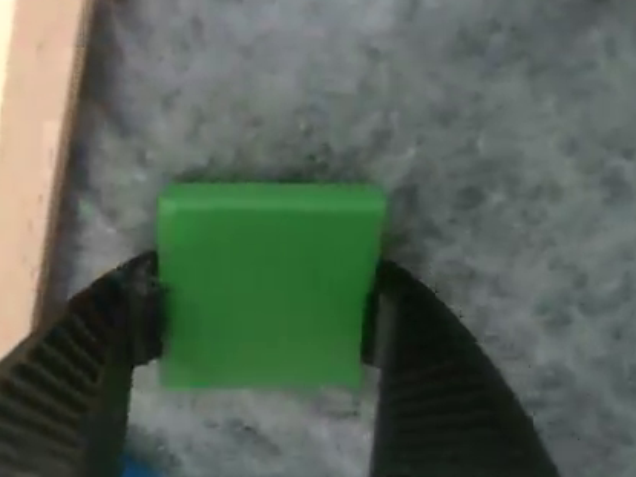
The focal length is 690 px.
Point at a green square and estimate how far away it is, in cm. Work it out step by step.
Position in the image: (270, 286)
Edges: (161, 285), (373, 285)
Size in the image = 373 - 161 = 212 px
Physical size ≈ 3.3 cm
Depth = focal length · physical size / size in the image = 690 · 3.3 / 212 = 10.7 cm
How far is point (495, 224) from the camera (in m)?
0.118
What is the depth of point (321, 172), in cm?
11.5
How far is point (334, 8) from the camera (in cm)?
10.7
